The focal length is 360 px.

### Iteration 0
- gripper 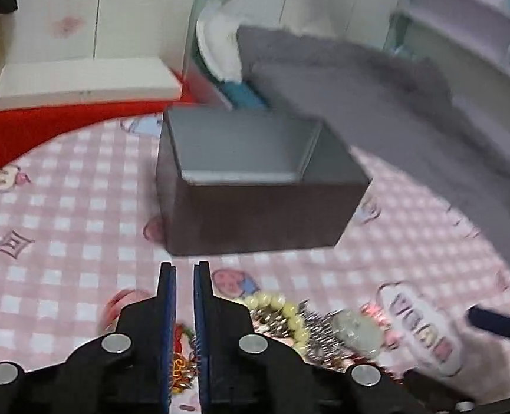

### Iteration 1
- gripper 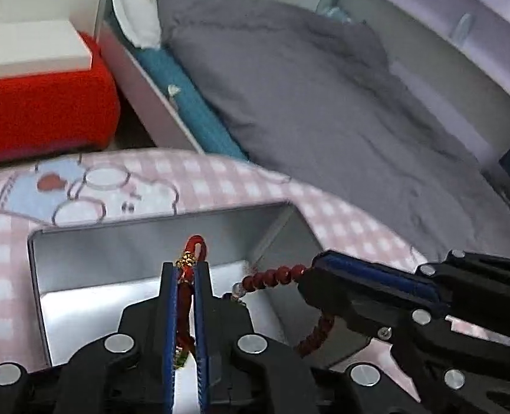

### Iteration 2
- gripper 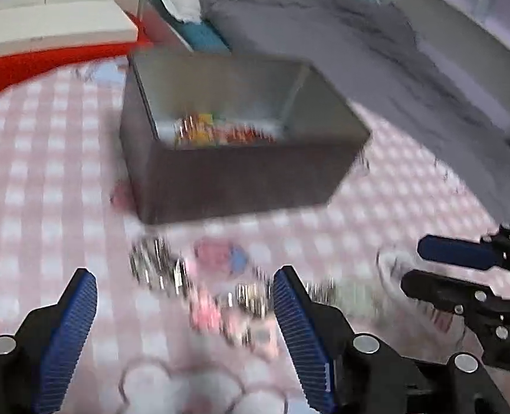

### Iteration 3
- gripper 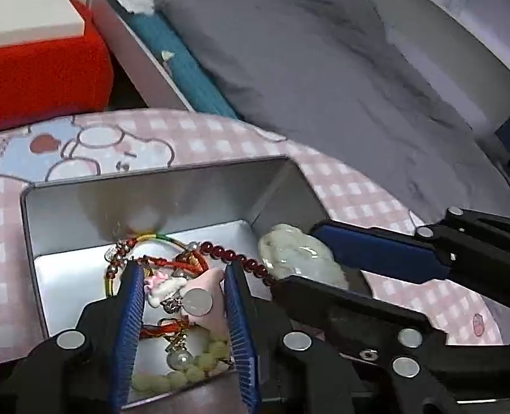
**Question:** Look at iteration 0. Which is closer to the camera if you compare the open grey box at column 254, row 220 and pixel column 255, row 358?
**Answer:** Pixel column 255, row 358

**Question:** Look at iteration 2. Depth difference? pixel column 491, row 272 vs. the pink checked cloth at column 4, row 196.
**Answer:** 0.112 meters

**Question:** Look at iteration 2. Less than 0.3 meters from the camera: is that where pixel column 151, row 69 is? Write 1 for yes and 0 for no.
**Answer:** 1

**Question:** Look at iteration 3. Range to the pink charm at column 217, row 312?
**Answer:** 0.118 meters

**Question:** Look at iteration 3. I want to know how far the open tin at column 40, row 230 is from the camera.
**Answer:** 0.150 meters

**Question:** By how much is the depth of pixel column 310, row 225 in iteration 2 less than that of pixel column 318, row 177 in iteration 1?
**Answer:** 0.489 meters

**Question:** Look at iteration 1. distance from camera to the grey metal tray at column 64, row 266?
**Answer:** 0.157 meters

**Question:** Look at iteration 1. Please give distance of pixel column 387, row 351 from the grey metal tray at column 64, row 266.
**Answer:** 0.229 meters

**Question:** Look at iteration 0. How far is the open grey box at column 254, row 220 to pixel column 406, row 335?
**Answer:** 0.144 meters

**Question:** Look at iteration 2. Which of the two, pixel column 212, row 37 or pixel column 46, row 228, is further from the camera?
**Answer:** Pixel column 212, row 37

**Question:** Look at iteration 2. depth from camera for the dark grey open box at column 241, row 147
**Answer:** 0.177 meters

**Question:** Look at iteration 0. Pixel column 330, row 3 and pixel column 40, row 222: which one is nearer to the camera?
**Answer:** Pixel column 40, row 222

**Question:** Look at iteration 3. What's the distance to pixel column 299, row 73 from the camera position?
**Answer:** 0.856 meters

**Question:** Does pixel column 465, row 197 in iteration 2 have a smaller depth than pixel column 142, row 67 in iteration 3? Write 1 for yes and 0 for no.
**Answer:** 1

